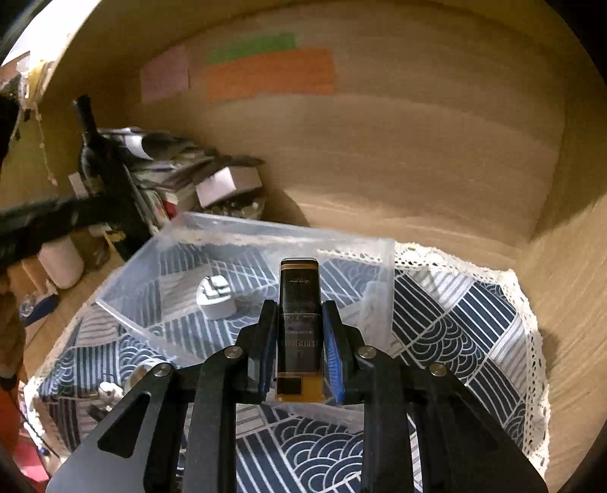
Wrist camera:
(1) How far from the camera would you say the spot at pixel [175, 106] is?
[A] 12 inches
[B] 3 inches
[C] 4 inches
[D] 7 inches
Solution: A
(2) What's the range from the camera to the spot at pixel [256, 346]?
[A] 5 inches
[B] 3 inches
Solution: B
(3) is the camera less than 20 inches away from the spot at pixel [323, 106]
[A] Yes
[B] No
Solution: A
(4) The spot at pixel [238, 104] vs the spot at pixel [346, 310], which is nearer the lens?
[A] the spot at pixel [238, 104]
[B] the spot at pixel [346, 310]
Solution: B
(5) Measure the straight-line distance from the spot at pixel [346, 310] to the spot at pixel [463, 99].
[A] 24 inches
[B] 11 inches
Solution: B
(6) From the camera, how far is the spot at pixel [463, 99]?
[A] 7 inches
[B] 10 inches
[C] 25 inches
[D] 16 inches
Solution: A
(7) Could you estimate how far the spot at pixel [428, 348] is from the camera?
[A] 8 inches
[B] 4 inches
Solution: A
